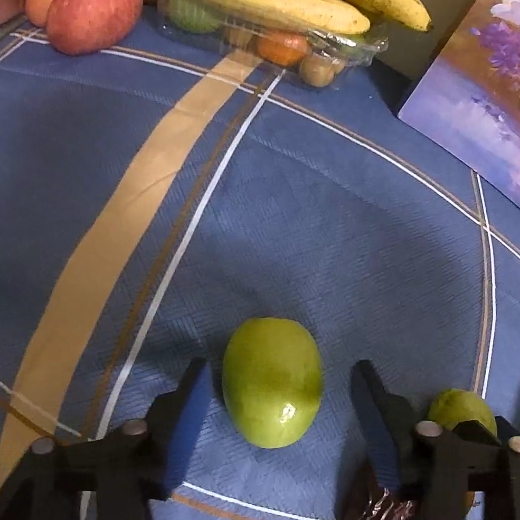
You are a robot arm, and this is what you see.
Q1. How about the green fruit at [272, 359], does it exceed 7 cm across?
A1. No

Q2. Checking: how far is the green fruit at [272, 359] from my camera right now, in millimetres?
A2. 108

